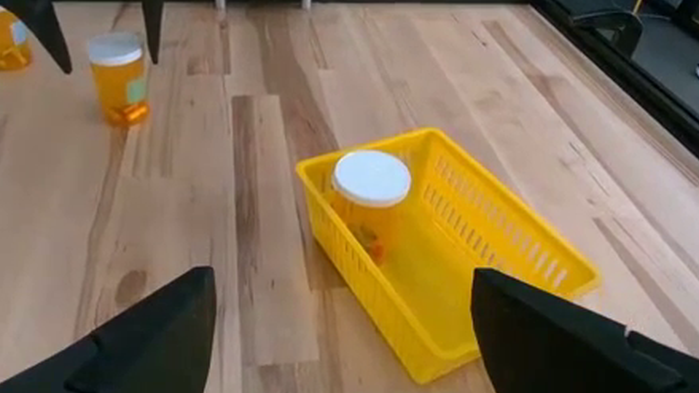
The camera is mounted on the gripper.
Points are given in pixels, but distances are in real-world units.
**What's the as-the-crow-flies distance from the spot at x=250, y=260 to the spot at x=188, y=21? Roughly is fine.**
~375 mm.

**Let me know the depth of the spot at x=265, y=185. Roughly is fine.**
~392 mm.

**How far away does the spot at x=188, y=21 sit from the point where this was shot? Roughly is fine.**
~590 mm.

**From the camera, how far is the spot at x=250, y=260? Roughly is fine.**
~336 mm.

